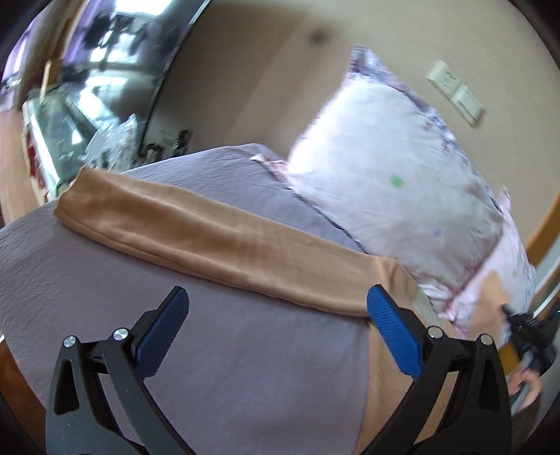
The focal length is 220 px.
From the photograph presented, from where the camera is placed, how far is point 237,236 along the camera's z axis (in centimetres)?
22.2

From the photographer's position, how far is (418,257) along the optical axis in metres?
0.358

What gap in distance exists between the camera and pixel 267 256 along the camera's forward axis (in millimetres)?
232

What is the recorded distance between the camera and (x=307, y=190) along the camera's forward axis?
1.296 ft

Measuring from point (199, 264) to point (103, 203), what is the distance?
10.9 centimetres

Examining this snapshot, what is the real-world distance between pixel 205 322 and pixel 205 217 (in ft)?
0.352

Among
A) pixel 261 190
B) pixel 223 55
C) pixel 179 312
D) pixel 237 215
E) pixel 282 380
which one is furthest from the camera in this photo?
pixel 223 55

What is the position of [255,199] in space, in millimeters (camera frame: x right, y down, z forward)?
(-34, -45, 313)

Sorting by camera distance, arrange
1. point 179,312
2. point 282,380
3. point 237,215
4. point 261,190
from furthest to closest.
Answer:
point 261,190 → point 237,215 → point 282,380 → point 179,312

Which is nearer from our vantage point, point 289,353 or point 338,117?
point 289,353

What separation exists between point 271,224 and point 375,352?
0.695 ft

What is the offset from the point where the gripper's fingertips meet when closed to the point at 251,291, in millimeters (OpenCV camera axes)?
(-25, 22, 63)

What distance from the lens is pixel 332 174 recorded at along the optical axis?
371 millimetres

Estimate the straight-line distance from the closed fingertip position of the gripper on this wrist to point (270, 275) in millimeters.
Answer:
84

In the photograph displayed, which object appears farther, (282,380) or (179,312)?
(282,380)

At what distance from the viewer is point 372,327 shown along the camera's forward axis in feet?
0.800

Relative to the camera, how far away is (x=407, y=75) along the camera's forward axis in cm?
35.2

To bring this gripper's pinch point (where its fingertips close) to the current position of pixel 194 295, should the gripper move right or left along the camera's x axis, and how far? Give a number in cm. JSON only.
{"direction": "left", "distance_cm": 6.8}

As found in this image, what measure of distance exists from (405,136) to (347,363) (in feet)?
1.270

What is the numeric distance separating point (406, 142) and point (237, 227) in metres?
0.343

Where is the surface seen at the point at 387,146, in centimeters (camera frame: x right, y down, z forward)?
(20.0, -15.3, 33.7)

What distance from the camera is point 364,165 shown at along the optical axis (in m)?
0.350

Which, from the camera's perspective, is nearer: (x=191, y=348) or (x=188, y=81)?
(x=191, y=348)

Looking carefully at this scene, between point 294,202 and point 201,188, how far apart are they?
17.0 centimetres

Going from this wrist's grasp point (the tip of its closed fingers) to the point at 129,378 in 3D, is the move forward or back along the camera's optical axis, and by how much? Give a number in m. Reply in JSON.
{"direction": "back", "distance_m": 0.088}

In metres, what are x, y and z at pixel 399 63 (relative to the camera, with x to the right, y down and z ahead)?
(0.294, -0.405, 0.344)

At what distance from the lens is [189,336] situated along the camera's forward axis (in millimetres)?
132
